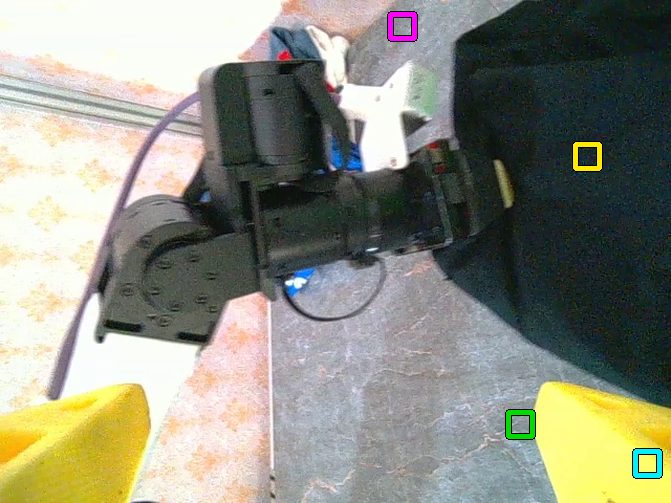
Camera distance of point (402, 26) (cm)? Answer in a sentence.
Along the camera's viewing axis, point (402, 26) is 45.5 cm out.
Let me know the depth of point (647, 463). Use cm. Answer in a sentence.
The estimated depth of point (647, 463) from the camera is 6.1 cm.
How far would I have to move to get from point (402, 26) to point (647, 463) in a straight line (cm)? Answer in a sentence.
Taking depth into account, point (402, 26) and point (647, 463) are 48.4 cm apart.
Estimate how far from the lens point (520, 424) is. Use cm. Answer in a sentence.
Measured from the camera, point (520, 424) is 31.2 cm away.
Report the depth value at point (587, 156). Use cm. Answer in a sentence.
Point (587, 156) is at a depth of 25.0 cm.
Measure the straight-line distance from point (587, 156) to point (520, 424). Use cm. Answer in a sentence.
Measured point to point, point (587, 156) and point (520, 424) are 20.2 cm apart.
